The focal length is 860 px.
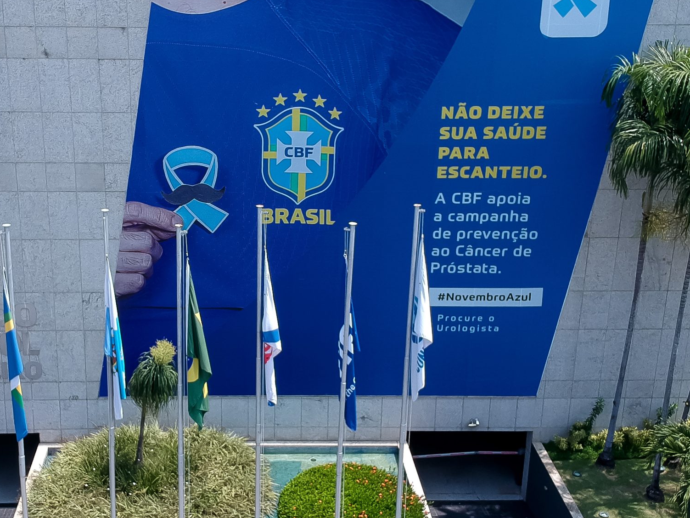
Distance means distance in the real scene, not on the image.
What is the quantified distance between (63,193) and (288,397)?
6.21 meters

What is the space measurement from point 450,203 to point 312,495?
239 inches

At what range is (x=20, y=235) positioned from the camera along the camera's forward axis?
53.7 feet

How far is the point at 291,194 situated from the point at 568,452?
26.7 feet

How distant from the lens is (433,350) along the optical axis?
59.0 ft

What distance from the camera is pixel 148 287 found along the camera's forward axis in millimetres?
16810

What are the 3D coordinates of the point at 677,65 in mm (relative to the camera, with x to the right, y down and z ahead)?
(5769, -3377, 15299)

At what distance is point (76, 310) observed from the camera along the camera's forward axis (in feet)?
55.7

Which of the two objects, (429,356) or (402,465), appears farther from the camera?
(429,356)

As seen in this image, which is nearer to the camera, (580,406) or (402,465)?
(402,465)

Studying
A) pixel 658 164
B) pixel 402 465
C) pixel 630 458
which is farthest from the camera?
pixel 630 458

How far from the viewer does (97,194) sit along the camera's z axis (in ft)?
53.4

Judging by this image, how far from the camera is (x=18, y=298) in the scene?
1676 cm

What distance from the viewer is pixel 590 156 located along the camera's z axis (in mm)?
16942

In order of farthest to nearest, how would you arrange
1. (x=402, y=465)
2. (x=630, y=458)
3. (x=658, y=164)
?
(x=630, y=458)
(x=658, y=164)
(x=402, y=465)

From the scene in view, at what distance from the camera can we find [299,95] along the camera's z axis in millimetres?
15996

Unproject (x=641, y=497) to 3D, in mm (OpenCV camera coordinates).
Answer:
(5828, 4685, 17748)

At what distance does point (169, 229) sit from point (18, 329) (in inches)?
149

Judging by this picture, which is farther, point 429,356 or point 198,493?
point 429,356

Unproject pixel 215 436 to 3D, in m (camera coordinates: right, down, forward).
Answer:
(-2.50, 3.40, 16.44)

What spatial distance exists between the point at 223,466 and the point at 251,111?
21.7 feet

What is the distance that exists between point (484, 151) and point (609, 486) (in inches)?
286

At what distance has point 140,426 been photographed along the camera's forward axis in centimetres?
1654
